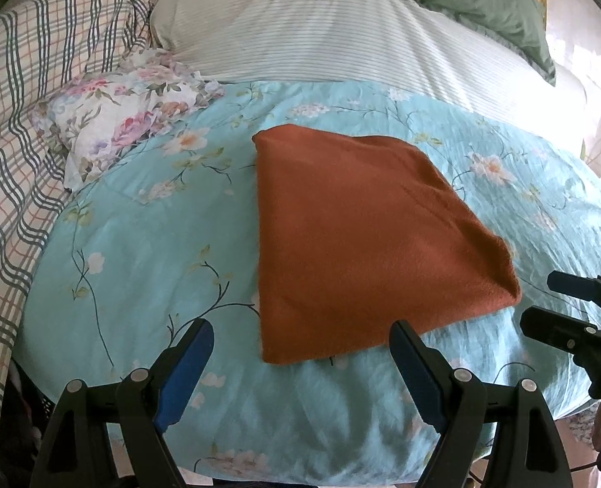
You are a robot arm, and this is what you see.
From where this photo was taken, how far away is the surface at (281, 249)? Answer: About 21.0 cm.
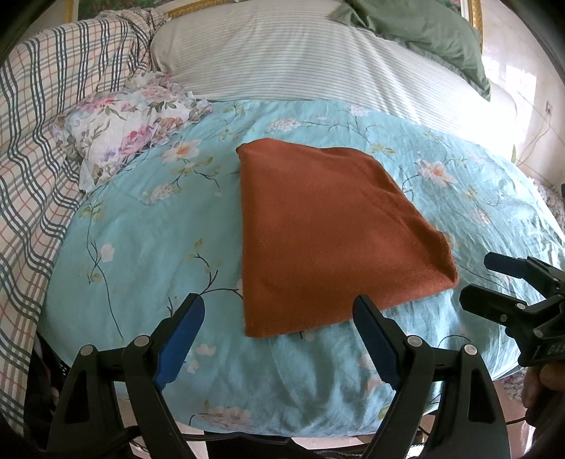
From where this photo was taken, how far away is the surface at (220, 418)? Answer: About 15.2 cm.
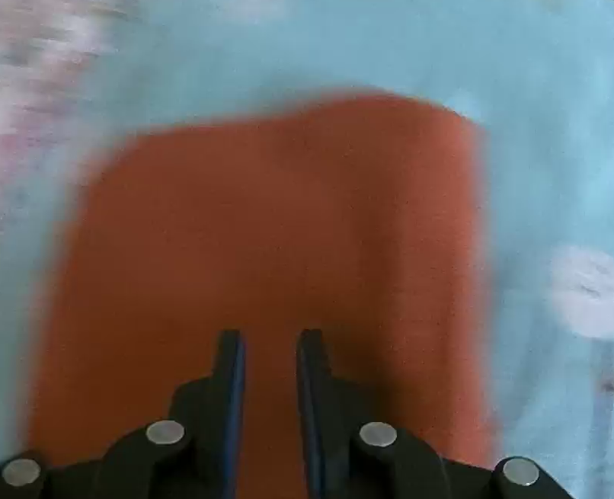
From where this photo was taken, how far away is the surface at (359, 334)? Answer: About 13.6 cm.
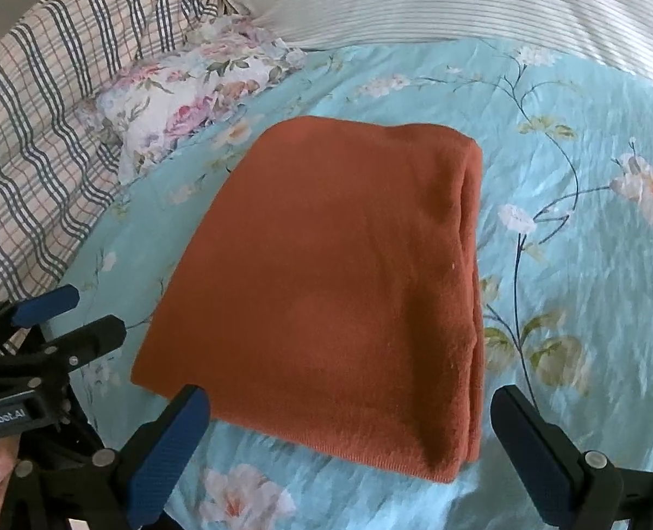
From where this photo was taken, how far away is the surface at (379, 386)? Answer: About 16.0 cm.
